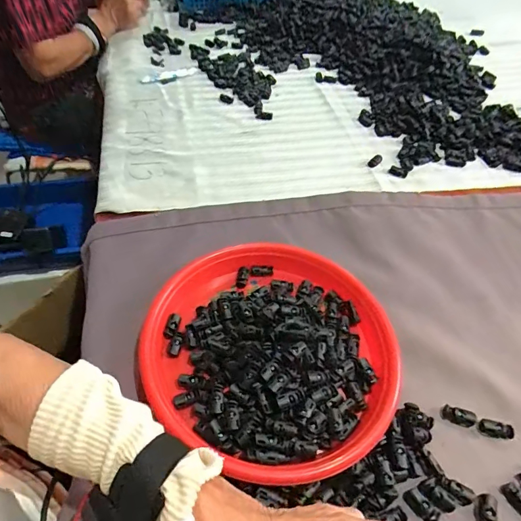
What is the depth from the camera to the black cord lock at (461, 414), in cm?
38.6
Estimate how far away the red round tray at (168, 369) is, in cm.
41.4
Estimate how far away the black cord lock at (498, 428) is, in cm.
37.9
